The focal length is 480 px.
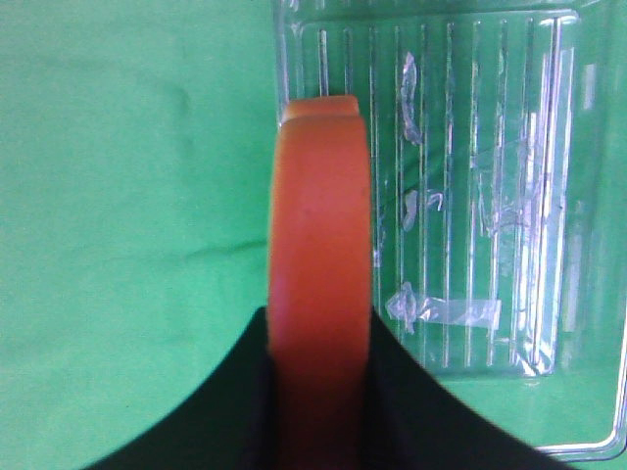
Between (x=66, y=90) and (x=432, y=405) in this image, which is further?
(x=66, y=90)

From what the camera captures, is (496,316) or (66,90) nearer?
(66,90)

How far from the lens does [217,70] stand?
21.2 cm

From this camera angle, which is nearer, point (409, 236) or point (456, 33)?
point (456, 33)

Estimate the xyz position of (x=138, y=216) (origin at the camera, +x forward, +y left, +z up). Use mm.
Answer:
(227, 81, -1)

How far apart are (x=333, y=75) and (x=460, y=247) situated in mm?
99

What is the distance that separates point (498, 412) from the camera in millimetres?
252

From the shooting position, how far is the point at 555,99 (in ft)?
0.699

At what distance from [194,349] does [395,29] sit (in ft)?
0.583

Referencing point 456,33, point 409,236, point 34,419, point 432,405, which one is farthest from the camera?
point 34,419

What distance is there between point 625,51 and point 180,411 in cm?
22.0

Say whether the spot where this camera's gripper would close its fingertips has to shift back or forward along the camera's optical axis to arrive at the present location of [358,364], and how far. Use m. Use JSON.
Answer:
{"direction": "back", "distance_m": 0.031}

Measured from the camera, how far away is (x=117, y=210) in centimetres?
22.7

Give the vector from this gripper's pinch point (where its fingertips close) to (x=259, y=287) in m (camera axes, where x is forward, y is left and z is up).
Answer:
(0.115, 0.025, -0.004)

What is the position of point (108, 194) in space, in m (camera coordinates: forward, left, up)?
(0.225, 0.094, 0.009)

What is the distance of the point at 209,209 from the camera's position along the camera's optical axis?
0.743 feet

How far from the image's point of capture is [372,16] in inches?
8.12

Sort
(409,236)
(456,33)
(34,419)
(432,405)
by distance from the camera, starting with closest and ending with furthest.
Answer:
(432,405) < (456,33) < (409,236) < (34,419)

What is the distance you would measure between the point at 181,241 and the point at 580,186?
0.606ft

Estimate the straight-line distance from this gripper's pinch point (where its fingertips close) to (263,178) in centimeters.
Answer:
11.5

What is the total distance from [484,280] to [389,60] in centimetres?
11.3

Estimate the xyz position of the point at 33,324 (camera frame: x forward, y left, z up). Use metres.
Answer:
(0.240, 0.137, -0.055)

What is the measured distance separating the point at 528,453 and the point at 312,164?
0.059 meters

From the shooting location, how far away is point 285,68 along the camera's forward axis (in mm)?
212

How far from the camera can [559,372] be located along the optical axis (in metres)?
0.246

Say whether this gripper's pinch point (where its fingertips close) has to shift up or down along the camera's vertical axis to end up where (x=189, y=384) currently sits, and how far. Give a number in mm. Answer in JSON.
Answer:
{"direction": "down", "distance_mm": 55}

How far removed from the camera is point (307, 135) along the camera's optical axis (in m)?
0.100
